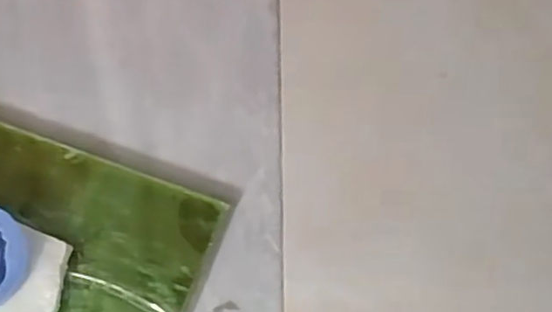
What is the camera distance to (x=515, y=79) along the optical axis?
17.1 cm

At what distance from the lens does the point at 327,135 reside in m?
0.165

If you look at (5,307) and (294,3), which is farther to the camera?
(294,3)

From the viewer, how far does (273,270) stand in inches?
6.14

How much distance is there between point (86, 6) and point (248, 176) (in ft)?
0.215

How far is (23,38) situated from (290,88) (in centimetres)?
7.4

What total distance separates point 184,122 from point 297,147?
3.1 cm

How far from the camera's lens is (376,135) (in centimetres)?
16.5

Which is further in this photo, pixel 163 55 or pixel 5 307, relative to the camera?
pixel 163 55

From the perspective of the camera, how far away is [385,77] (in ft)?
0.562

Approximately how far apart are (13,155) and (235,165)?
5.7cm

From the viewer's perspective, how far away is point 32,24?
174 millimetres

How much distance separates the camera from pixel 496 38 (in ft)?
0.572

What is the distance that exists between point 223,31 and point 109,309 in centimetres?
8.0

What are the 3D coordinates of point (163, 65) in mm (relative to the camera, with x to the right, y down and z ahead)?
(-31, -24, 171)

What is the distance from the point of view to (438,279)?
15.7cm

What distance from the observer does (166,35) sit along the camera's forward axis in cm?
17.3

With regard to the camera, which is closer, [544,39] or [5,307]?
[5,307]

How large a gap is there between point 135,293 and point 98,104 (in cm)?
5.2

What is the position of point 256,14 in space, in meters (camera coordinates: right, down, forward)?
(-0.005, -0.039, 0.174)

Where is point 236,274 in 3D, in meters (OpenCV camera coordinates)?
(-0.010, 0.030, 0.156)
